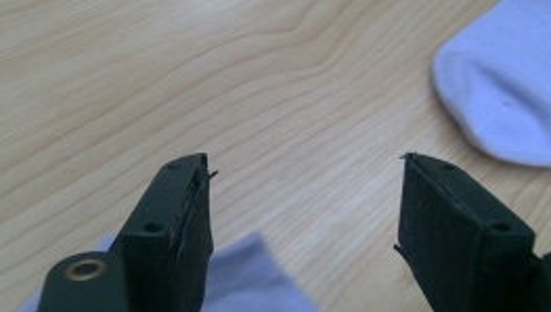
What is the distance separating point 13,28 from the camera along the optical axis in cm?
20.9

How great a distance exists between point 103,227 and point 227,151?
55 millimetres

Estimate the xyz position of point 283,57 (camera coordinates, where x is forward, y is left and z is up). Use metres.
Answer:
(0.210, -0.004, 0.045)

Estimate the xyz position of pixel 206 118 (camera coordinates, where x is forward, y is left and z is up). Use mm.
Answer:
(190, 29, 16)

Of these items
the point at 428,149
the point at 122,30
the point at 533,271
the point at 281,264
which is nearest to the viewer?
the point at 533,271

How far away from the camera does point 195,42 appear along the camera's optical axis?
21.1cm

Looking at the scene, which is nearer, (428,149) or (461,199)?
(461,199)

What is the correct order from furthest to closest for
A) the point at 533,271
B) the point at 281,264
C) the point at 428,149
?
the point at 428,149, the point at 281,264, the point at 533,271

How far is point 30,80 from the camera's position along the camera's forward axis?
0.194m

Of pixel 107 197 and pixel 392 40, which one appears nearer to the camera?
pixel 107 197

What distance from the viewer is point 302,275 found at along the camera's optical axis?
0.523 feet

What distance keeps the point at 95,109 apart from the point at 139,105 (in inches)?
0.72

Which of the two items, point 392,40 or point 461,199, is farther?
point 392,40

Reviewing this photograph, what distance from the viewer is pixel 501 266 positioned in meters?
0.071

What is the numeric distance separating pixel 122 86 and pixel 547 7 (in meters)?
0.214

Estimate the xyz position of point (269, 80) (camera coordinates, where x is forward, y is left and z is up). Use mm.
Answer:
(203, 3, 34)

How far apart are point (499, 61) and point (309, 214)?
0.392 ft

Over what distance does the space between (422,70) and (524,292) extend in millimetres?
156

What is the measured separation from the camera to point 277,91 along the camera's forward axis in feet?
0.656

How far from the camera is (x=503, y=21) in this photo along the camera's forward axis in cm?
22.9

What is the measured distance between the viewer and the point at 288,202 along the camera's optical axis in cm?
17.3

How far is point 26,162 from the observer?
17.4 centimetres

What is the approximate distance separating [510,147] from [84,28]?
195mm
